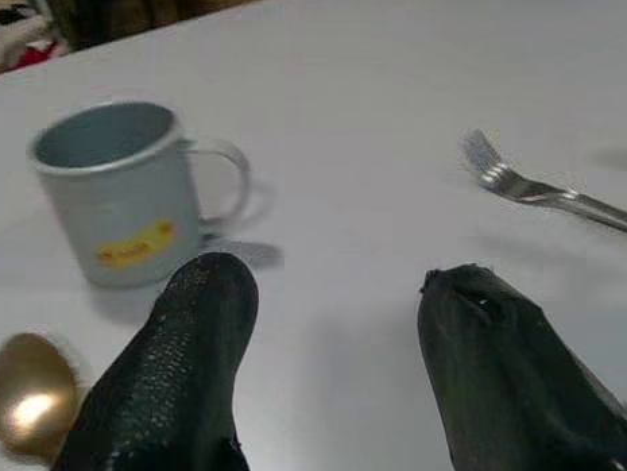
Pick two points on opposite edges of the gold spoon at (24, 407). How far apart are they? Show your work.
Actual size ≈ 4.7 cm
Opposite edges: (4, 449), (56, 345)
Size in pixels = √((56 − 4)² + (449 − 345)²) = 116 px
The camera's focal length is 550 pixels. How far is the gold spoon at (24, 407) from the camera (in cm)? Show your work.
Distance = focal length × actual size / size in pixels = 550 × 4.7 / 116 = 22.3 cm
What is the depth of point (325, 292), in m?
0.281
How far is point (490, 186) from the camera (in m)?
0.334
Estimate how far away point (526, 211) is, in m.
0.314
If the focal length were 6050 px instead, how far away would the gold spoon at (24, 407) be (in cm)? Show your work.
Distance = focal length × actual size / size in pixels = 6050 × 4.7 / 116 = 245.1 cm
